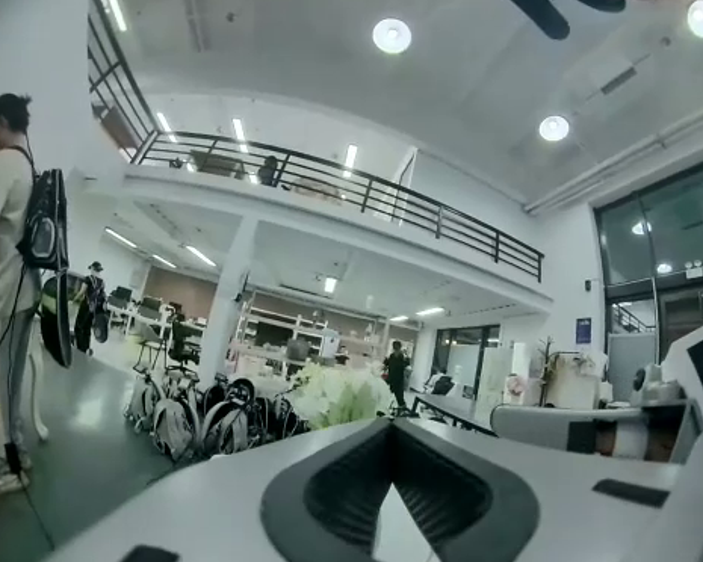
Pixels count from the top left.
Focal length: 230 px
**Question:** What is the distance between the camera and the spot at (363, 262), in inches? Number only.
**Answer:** 142.3

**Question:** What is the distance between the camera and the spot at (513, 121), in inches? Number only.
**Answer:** 128.6

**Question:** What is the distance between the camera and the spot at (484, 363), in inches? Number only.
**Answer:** 168.2

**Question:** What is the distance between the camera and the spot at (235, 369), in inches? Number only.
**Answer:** 118.4

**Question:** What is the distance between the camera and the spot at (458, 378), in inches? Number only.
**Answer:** 211.2

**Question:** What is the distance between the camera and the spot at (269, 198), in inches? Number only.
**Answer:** 113.5

